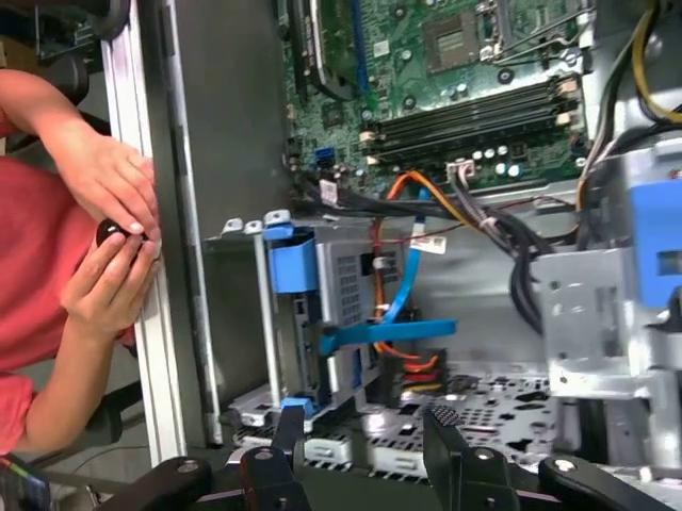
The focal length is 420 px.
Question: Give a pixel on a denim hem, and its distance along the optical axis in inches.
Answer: denim hem not found

Question: Where in the image do you see any case wall, and how far from the camera (in inches)?
Answer: (204, 213), 11 in

Question: I need the actual distance from the spot at pixel (486, 88) to the spot at pixel (47, 25), not the on-screen one. A rough figure will do.
Answer: around 89 in

Question: Need the closer of the spot at pixel (355, 37) and the spot at pixel (468, 413) to the camera.
Answer: the spot at pixel (468, 413)

